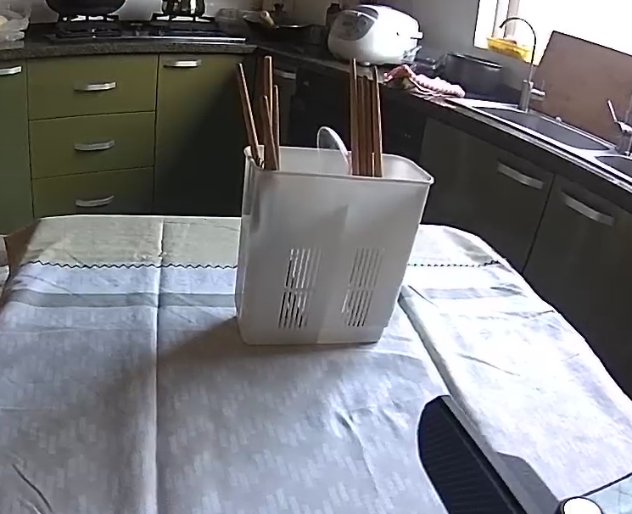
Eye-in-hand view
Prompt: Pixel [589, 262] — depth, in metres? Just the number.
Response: 0.988

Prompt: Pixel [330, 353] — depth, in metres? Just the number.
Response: 0.448

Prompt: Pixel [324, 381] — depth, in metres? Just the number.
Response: 0.413

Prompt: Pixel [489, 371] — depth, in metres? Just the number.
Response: 0.460

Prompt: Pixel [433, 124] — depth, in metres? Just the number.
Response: 1.283

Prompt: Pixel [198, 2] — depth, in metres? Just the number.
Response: 1.920

